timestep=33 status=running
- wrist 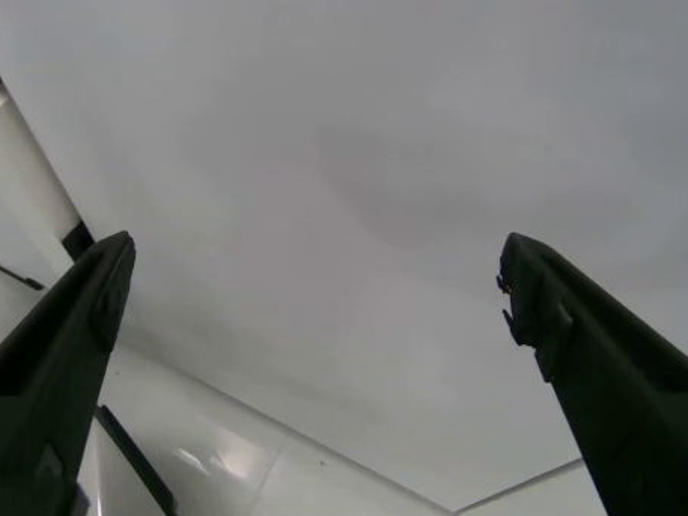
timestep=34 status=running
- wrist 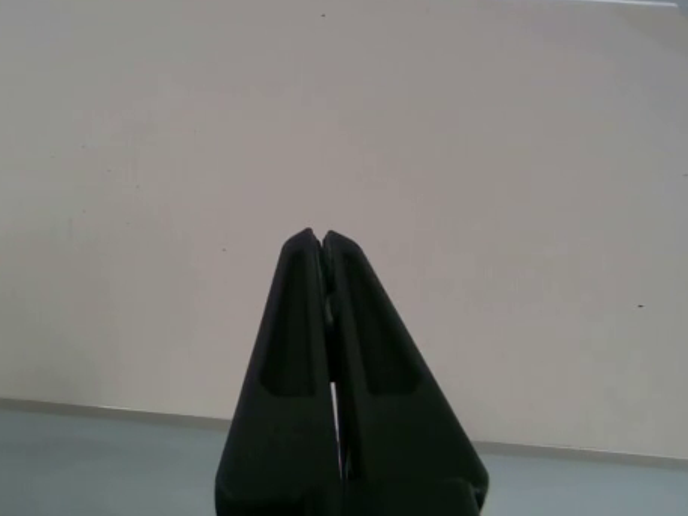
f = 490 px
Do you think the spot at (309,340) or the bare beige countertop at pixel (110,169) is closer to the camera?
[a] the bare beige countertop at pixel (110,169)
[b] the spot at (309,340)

[b] the spot at (309,340)

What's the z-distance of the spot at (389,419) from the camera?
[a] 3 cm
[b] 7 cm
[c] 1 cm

[b] 7 cm

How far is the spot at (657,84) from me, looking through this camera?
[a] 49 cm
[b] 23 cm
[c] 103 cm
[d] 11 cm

[a] 49 cm

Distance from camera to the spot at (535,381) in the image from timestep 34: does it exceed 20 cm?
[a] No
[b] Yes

[b] Yes

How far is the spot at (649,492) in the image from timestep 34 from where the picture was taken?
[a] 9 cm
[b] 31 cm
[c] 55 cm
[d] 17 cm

[b] 31 cm

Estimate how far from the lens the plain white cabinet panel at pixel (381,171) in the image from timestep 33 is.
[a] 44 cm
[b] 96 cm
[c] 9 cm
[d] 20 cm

[d] 20 cm

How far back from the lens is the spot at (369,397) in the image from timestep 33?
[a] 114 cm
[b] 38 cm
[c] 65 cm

[b] 38 cm

